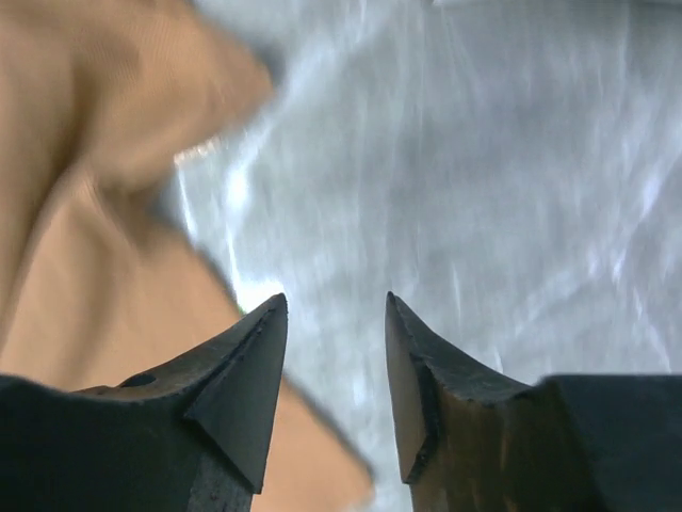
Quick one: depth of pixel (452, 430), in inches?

~2 in

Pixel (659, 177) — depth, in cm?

~23 cm

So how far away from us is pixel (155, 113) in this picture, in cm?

~19 cm

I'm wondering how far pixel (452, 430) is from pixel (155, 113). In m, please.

~0.20 m

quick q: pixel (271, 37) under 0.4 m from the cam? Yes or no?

yes

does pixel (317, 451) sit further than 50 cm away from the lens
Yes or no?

no

